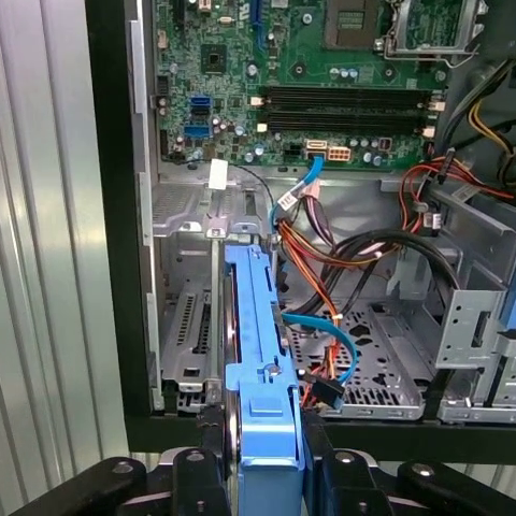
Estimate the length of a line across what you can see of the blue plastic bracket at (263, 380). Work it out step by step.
Actual size ≈ 2.6 cm
Endpoints: (226, 384), (296, 377)
Size in pixels = √((296 - 226)² + (384 - 377)²) = 70 px
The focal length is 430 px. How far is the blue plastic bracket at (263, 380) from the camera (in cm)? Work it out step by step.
Depth = focal length · actual size / size in pixels = 430 · 2.6 / 70 = 16.0 cm
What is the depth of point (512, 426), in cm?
30.2
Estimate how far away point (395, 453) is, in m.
0.309
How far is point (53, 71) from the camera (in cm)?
37.9
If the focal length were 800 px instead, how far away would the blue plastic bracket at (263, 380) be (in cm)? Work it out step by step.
Depth = focal length · actual size / size in pixels = 800 · 2.6 / 70 = 29.7 cm
